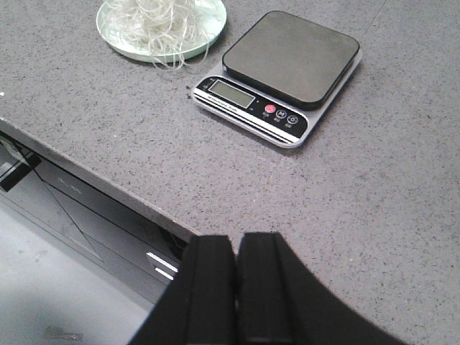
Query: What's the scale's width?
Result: The physical width of the scale comes out to 5.5 inches.
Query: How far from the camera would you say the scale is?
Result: In this image, the depth of the scale is roughly 16.2 inches.
